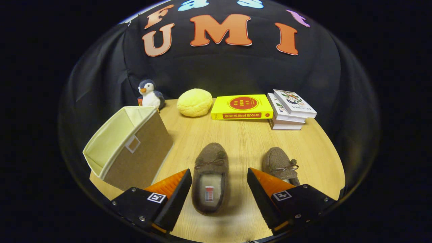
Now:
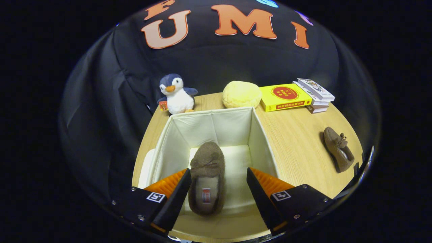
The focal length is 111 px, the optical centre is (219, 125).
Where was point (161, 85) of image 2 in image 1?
[139, 87]
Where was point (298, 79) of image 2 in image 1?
[274, 91]
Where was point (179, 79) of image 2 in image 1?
[150, 84]
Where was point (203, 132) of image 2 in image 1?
[138, 122]
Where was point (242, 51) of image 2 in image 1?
[216, 60]
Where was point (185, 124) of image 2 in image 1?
[129, 114]
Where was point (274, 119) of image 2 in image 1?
[215, 128]
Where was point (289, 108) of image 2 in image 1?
[241, 120]
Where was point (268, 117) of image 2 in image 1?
[210, 125]
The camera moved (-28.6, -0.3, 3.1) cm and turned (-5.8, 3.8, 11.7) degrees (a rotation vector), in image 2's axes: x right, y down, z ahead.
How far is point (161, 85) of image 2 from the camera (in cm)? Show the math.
Match in image 1: (139, 87)
Lens distortion: too large to triangulate
Estimated depth: about 37.4 cm
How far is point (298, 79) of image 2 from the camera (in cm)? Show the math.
Match in image 1: (274, 91)
Lens distortion: too large to triangulate
Estimated depth: about 52.8 cm
